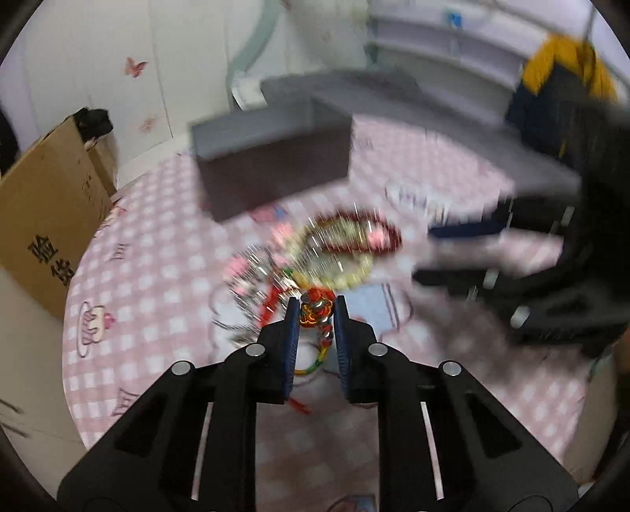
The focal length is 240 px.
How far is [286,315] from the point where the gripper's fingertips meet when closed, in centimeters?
3.2

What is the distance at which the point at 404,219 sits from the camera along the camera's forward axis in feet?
0.674

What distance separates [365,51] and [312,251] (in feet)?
6.593

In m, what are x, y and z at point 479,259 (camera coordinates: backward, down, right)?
(-0.175, 0.014, 0.139)

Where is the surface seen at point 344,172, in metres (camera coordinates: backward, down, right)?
(-0.235, -0.070, 0.027)

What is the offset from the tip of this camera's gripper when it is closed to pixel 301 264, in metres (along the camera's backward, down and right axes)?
(-0.041, -0.020, -0.010)

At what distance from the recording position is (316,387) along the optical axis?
11.8 centimetres

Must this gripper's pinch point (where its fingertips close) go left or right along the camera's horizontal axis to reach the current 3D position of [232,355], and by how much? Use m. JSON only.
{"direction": "left", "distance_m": 0.028}

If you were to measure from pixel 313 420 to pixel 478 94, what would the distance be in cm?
171.8

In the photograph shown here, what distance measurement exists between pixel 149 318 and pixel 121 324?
0.029 meters

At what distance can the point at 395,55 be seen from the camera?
1374 millimetres

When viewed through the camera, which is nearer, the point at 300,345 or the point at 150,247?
the point at 300,345

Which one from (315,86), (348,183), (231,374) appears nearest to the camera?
(231,374)

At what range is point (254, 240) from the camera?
0.619 ft

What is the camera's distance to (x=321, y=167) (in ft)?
0.704

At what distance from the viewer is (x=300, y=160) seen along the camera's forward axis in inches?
7.81

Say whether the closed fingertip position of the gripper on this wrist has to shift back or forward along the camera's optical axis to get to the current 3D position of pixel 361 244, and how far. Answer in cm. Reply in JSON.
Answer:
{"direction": "forward", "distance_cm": 4.5}

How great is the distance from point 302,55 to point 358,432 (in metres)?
1.736

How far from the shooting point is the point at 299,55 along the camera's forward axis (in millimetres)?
1221

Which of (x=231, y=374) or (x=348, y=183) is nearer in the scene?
(x=231, y=374)

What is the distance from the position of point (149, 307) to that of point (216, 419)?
138 mm

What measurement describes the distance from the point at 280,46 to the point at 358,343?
161.3cm

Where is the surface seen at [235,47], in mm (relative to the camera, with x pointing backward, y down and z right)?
(-968, -1079, -448)

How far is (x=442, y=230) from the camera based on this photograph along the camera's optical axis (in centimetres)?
15.6

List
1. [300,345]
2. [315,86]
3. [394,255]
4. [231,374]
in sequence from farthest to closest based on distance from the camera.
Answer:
[315,86]
[394,255]
[300,345]
[231,374]

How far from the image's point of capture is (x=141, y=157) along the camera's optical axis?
38.55 inches

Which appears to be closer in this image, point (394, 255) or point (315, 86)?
point (394, 255)
